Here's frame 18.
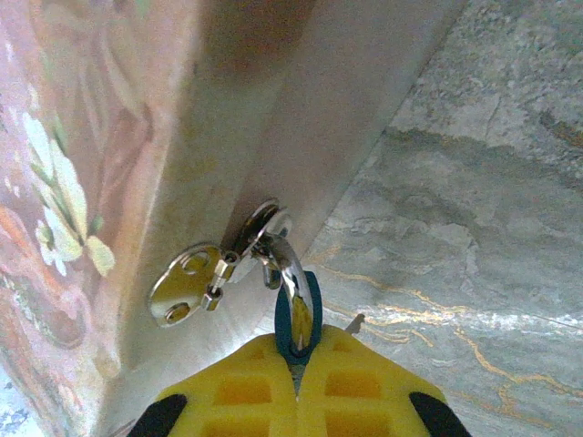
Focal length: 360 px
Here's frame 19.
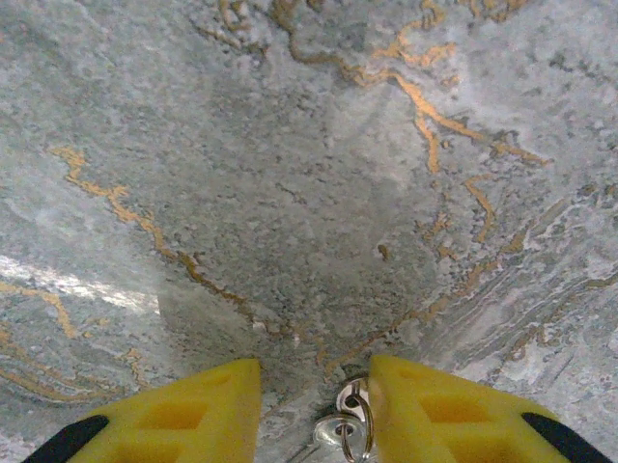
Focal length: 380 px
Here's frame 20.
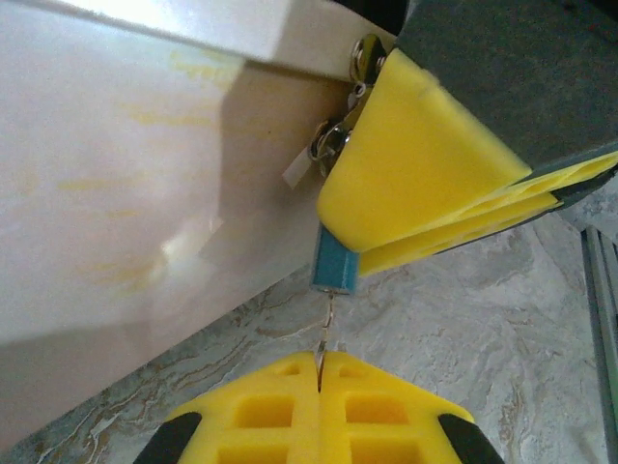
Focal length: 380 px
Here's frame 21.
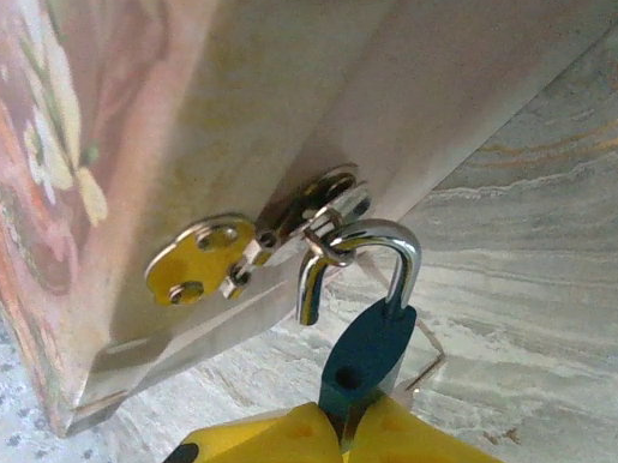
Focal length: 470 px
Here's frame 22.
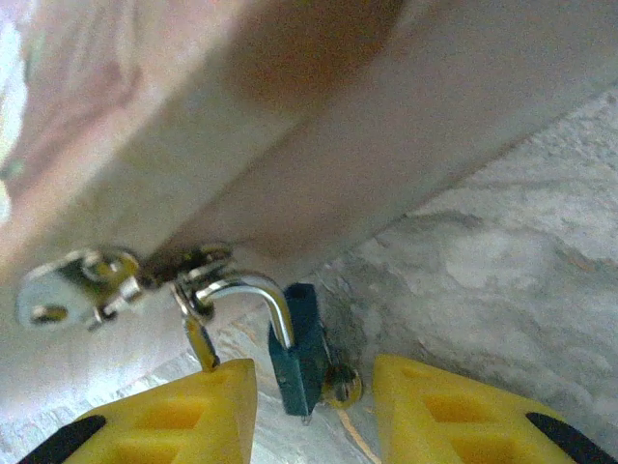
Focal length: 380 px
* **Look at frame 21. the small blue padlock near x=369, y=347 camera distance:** 85 millimetres
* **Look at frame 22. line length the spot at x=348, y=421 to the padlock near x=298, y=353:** 37 millimetres
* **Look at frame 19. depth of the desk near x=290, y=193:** 73 millimetres
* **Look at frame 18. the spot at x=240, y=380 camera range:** 71 millimetres
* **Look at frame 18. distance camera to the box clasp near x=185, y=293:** 68 millimetres
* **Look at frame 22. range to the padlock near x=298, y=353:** 90 millimetres
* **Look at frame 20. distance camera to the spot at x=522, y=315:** 327 millimetres
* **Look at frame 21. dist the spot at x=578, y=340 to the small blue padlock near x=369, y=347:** 54 millimetres
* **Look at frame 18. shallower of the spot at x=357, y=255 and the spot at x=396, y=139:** the spot at x=396, y=139
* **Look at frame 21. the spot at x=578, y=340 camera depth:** 102 millimetres
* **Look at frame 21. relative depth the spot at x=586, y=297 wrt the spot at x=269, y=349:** -111 millimetres
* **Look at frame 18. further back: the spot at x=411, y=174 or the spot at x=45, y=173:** the spot at x=411, y=174
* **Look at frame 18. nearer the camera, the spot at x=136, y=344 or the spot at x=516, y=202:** the spot at x=136, y=344
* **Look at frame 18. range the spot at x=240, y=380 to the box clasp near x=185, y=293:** 21 millimetres
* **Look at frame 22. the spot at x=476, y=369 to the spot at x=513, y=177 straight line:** 50 millimetres
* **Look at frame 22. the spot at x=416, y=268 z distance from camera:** 105 millimetres
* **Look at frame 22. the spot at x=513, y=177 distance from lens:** 95 millimetres
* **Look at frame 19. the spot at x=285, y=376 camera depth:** 93 millimetres
